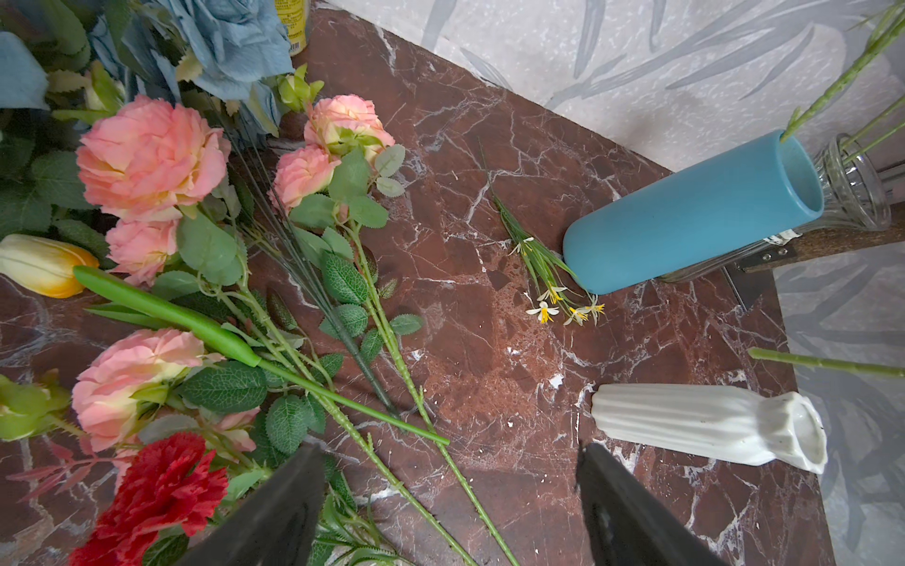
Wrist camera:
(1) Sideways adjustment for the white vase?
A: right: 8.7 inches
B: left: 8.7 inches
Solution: A
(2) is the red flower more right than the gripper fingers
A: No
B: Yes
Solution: A
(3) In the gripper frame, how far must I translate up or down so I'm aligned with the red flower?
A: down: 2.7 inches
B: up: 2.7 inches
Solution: A
